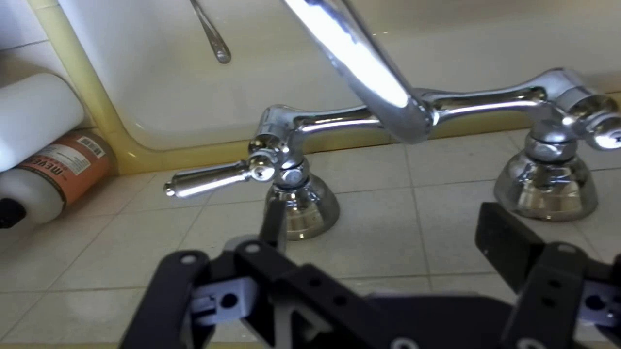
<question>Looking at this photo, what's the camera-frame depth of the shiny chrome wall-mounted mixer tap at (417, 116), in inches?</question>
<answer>8.8in.</answer>
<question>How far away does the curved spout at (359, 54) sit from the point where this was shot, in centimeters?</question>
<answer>18.8cm.</answer>
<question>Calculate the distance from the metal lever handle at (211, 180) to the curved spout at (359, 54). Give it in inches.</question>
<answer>4.9in.</answer>
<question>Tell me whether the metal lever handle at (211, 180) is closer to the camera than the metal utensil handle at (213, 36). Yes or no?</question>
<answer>Yes.</answer>
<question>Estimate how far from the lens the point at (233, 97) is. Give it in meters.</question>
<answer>0.562m.</answer>
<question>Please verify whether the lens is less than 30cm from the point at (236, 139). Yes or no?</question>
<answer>No.</answer>
